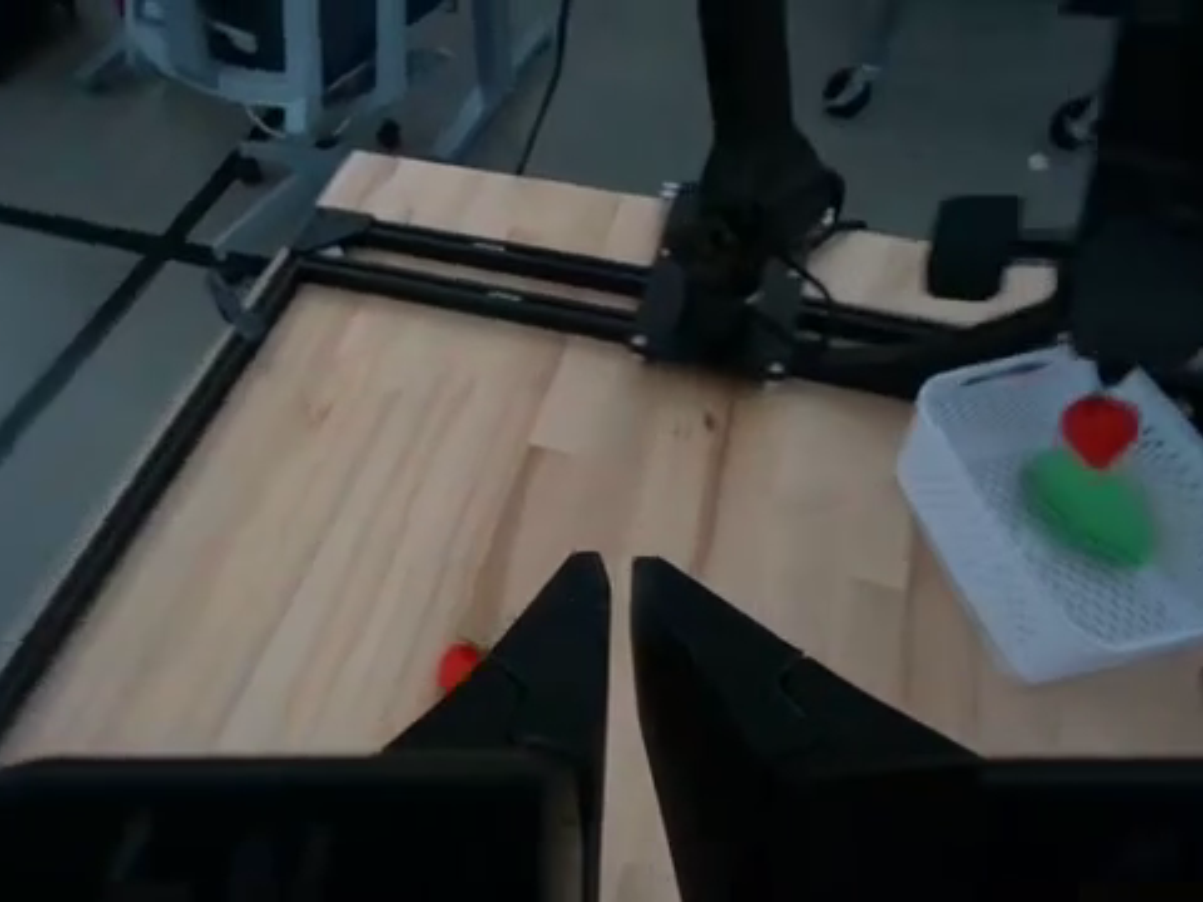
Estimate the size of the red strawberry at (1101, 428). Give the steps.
True span ≈ 3.8 cm
Opposite edges: (1076, 403), (1122, 449)
Span in pixels = √((1122 − 1076)² + (449 − 403)²) = 65 px
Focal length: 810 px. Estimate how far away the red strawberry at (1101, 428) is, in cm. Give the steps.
Depth = focal length × true span / span in pixels = 810 × 3.8 / 65 = 47.4 cm
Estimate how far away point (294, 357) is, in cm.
68.8
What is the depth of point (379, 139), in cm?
230.3
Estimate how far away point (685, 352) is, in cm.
64.5
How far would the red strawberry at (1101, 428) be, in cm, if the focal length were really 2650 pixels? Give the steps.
Depth = focal length × true span / span in pixels = 2650 × 3.8 / 65 = 154.9 cm
